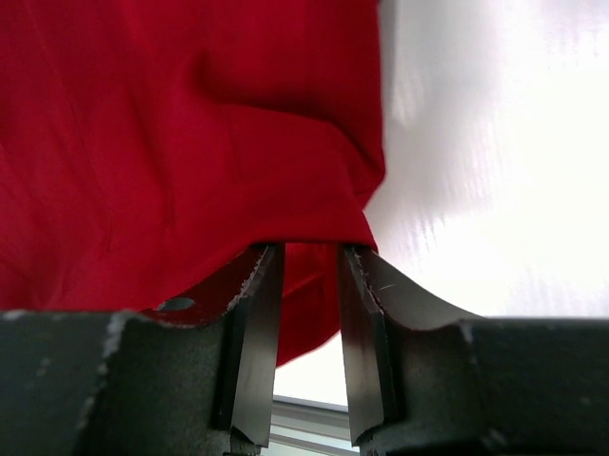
* **distance camera to the point at (372, 203):** 19.0 cm
* **measured depth of the point at (529, 242):** 16.2 cm
* **distance from the point at (474, 46) to the point at (590, 113):** 5.2 cm
